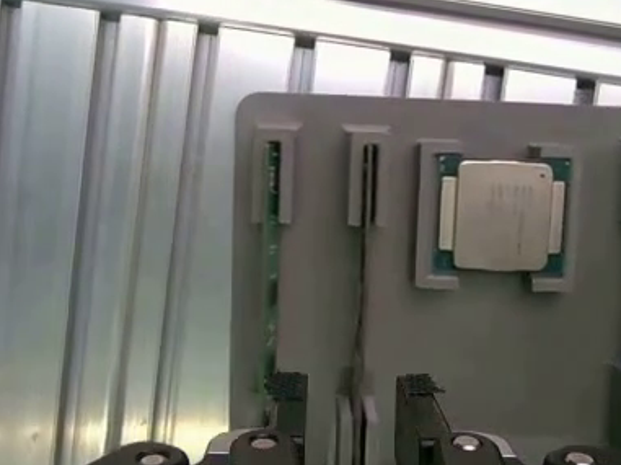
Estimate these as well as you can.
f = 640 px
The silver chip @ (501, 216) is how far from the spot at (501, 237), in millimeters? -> About 8 mm.
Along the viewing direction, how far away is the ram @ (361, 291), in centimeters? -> About 26.1 cm.
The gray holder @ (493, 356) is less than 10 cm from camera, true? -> Nope.
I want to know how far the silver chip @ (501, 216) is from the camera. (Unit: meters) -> About 0.248 m.
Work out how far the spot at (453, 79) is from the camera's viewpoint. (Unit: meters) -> About 0.262 m.
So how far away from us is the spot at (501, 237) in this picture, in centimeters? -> About 24.9 cm.
